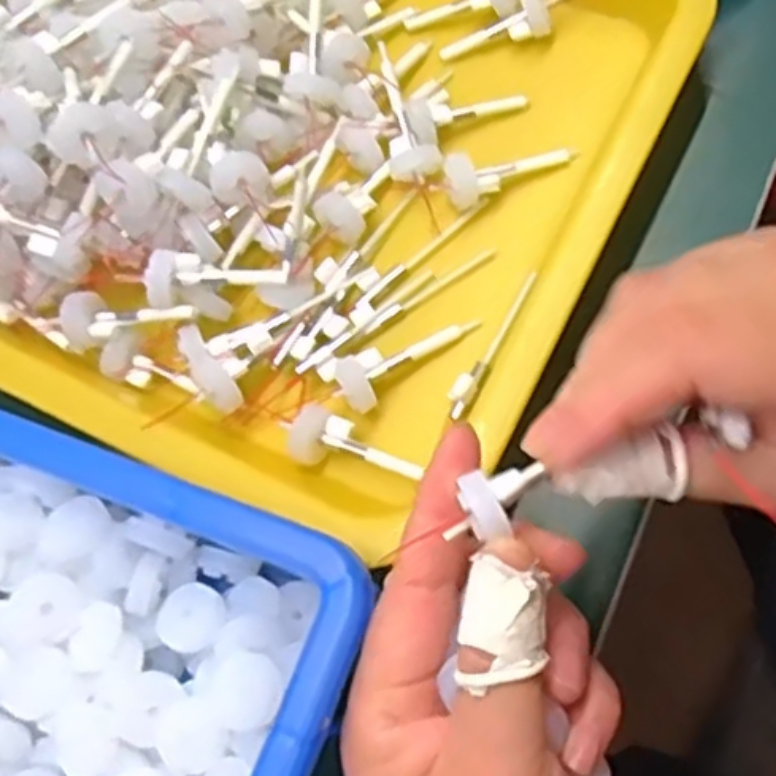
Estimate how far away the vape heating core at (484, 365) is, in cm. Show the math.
Opposite edges: (534, 272), (450, 420)
Physical size ≈ 6.1 cm
Apparent size = sqrt((534 - 450)^2 + (420 - 272)^2) = 170 px
Focal length ≈ 920 px
Depth = focal length * physical size / apparent size = 920 * 6.1 / 170 = 33.0 cm
